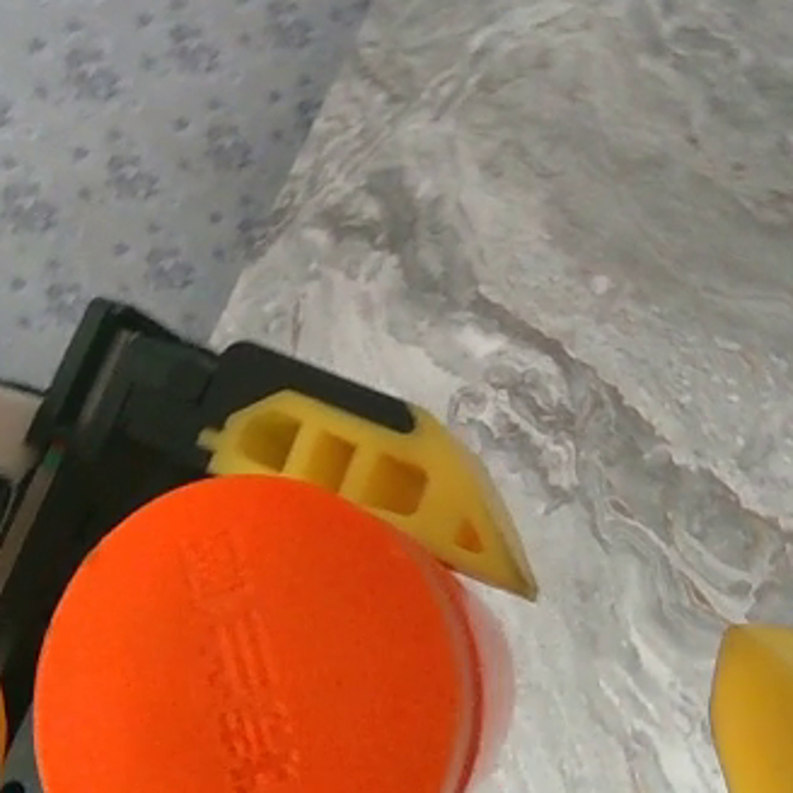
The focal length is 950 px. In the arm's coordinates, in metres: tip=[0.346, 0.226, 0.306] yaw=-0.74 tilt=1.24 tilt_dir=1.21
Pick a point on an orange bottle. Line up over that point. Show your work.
Orange bottle: pixel (276, 695)
Where the gripper would land: (426, 694)
Gap right in the image ≈ -0.013 m
Gap up in the image ≈ 0.001 m
Image right, in the arm's axes = (cos(yaw), sin(yaw)) = (cos(-0.74), sin(-0.74)) = (0.738, -0.674)
Image up, in the arm's axes = (-sin(yaw), cos(yaw)) = (0.674, 0.738)
Move = gap right × image right + gap up × image up = -0.013 × (0.738, -0.674) + 0.001 × (0.674, 0.738) = (-0.009, 0.010) m
New position = tip + move = (0.346, 0.226) + (-0.009, 0.010) = (0.337, 0.236) m
Length of the move = √((-0.009)² + 0.010²) = 0.013 m
Lined up already (within 0.02 m)? 0.013 < 0.02, so yes
